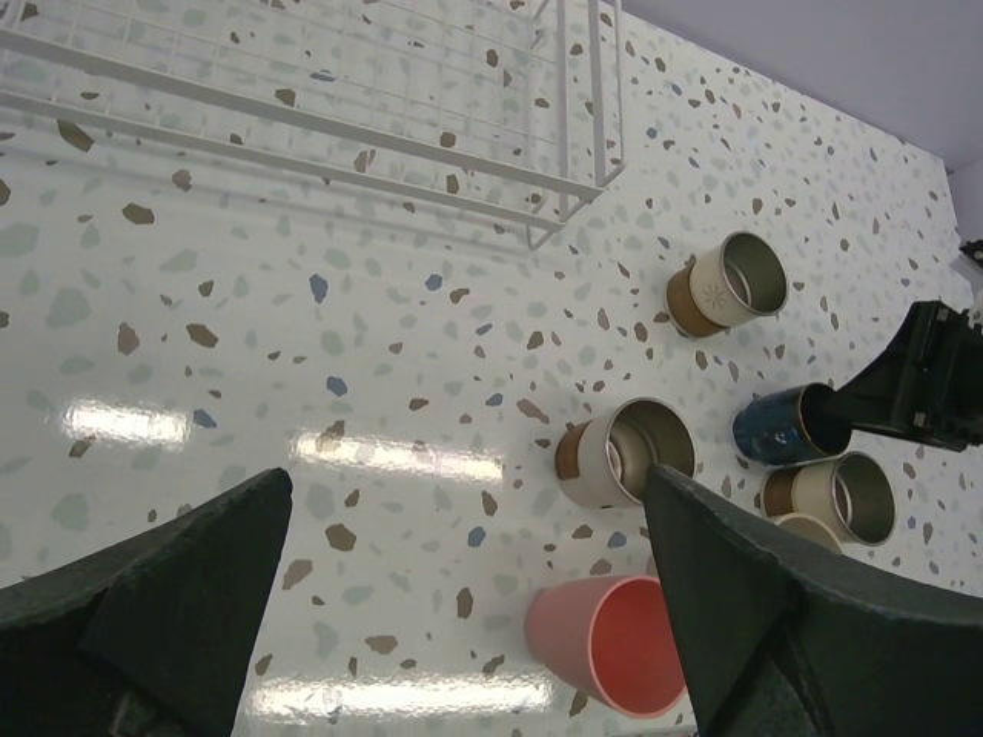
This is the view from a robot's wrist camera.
Input: What lateral correction lines the TCP up with the red cup at pixel <625, 671> in mm? Digits only. Count right as positive.
Output: 88
Input: Would the hand remain short of the dark blue cup at pixel <784, 429> following a 400 mm forward move along its axis? Reply YES or NO.
Output: NO.
Input: Which way should the end effector shift to line up with the dark blue cup at pixel <784, 429>, left or right?
Output: right
Input: Tell me the along-axis distance from the gripper's tips to the red cup at pixel <625, 671>. Answer in mm. Digits only.
Output: 30
